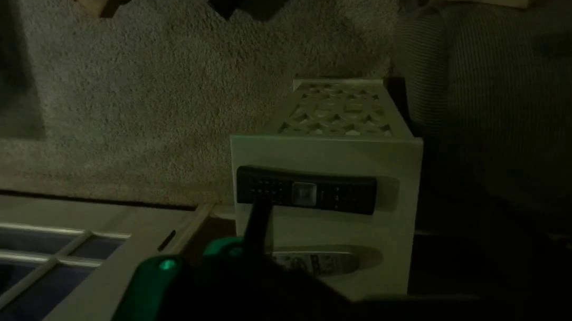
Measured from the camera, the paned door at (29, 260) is 1141 millimetres away.
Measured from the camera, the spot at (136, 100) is 1329 millimetres away.
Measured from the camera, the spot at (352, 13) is 1136 millimetres away.
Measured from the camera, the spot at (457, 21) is 608 millimetres away.
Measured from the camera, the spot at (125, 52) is 1278 millimetres away.
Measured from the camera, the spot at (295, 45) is 1191 millimetres away.
